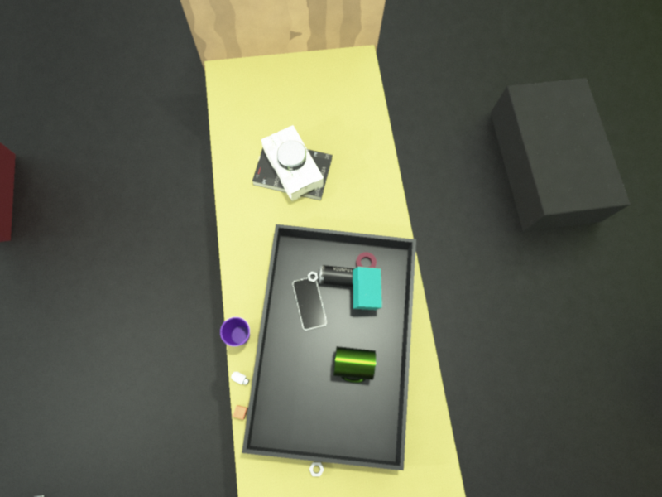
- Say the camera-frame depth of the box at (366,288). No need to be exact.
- 125 centimetres
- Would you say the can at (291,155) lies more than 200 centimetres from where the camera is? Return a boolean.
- false
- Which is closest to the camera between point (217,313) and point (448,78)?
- point (217,313)
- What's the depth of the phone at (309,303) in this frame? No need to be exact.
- 132 centimetres
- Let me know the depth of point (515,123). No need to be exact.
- 223 centimetres
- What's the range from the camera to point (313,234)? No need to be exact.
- 134 centimetres
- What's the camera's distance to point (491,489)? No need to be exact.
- 196 centimetres
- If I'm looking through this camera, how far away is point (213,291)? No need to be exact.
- 216 centimetres
